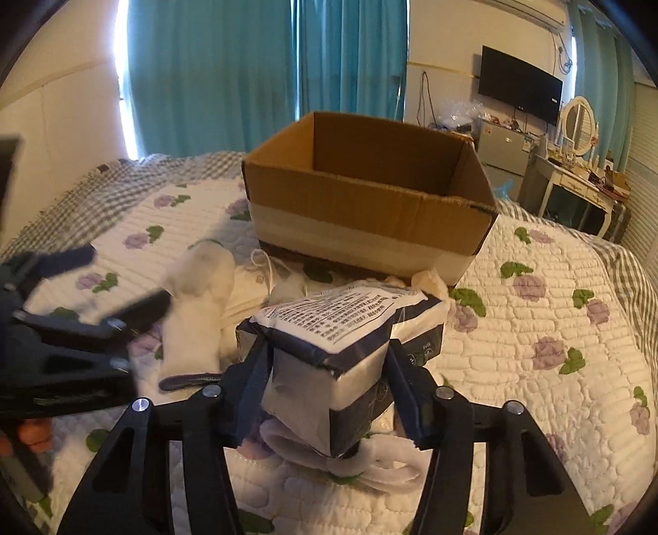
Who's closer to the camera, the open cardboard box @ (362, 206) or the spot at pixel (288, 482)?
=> The spot at pixel (288, 482)
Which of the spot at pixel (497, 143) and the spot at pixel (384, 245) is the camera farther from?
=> The spot at pixel (497, 143)
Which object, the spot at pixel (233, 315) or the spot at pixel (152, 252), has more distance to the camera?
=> The spot at pixel (152, 252)
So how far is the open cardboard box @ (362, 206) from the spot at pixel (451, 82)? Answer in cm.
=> 202.7 cm
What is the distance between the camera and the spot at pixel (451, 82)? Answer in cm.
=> 132.2 cm
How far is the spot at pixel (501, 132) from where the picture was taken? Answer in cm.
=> 116.3 cm
